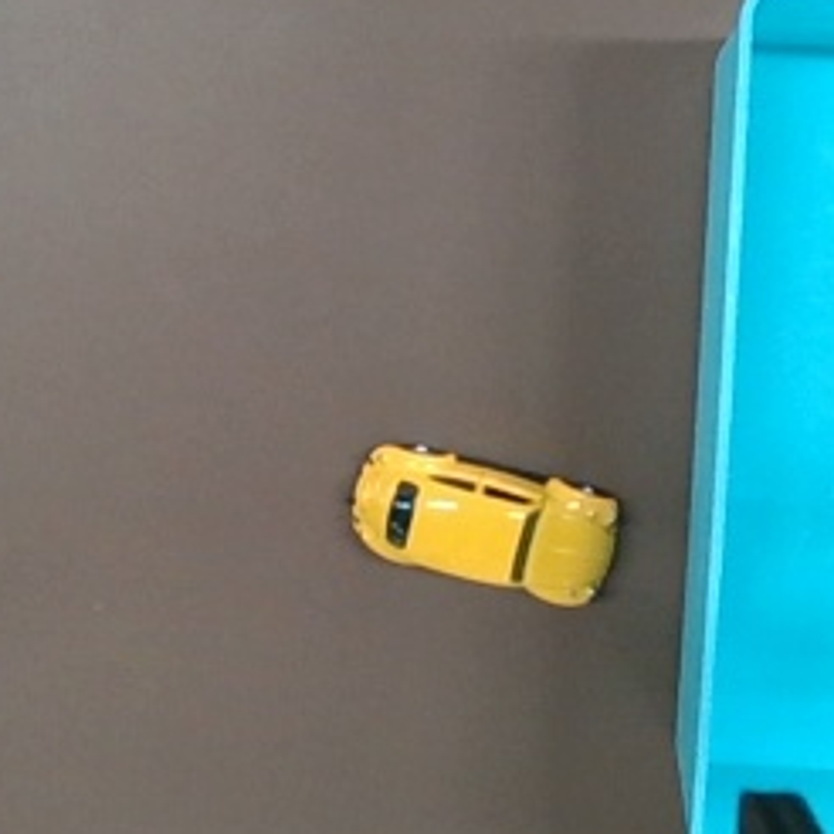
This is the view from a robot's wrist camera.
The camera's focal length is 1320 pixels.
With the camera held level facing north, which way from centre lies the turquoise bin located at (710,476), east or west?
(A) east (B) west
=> A
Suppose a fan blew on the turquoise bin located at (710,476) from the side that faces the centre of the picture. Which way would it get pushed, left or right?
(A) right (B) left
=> A
